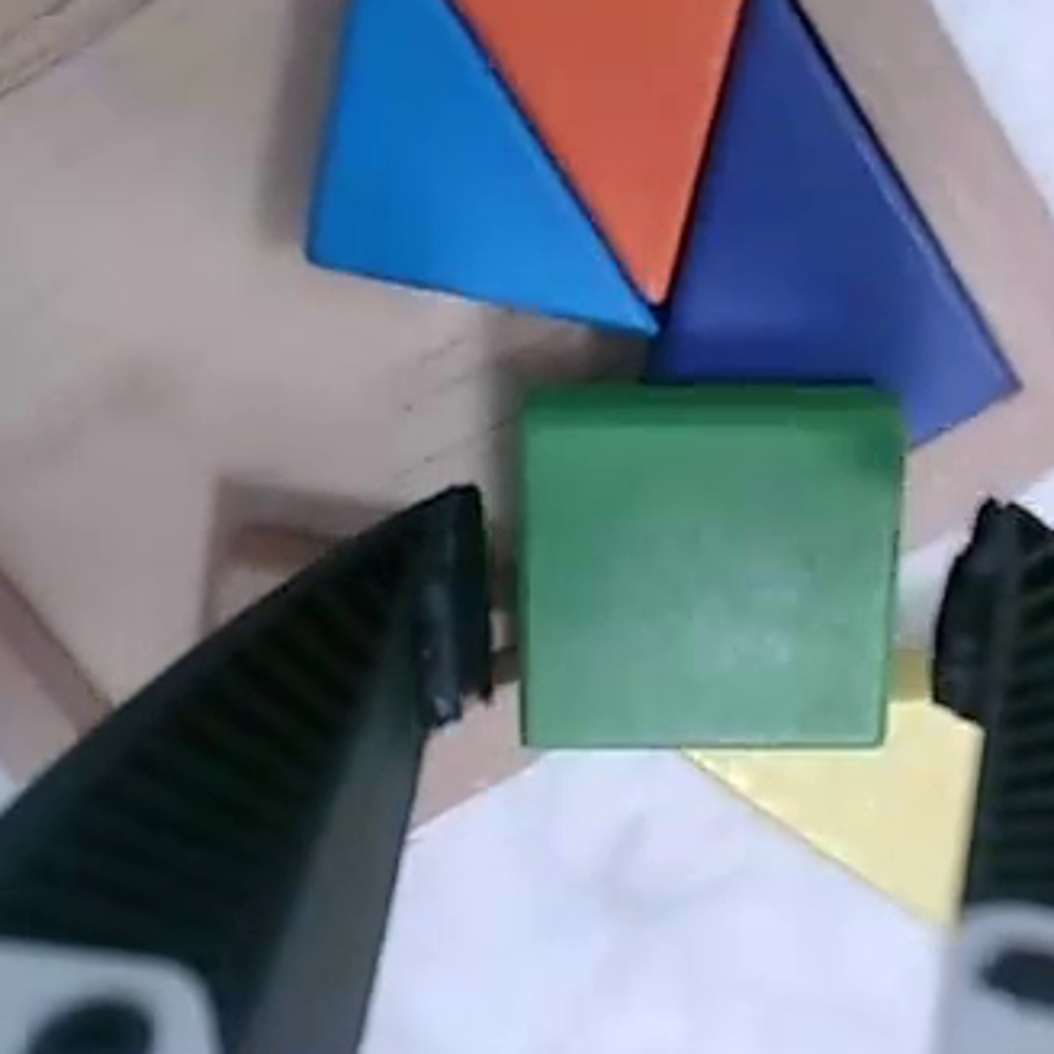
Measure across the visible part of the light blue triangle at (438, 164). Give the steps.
True size ≈ 2.3 cm
Edges: (309, 249), (519, 112)
Apparent size = √((519 - 309)² + (249 - 112)²) = 251 px
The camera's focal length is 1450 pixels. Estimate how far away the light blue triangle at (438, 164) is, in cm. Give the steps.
Distance from the camera = focal length × true size / apparent size = 1450 × 2.3 / 251 = 13.3 cm
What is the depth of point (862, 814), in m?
0.157
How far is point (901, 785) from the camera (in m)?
0.156
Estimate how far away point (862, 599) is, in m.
0.136
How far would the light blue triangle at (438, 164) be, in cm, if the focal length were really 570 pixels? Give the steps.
Distance from the camera = focal length × true size / apparent size = 570 × 2.3 / 251 = 5.2 cm
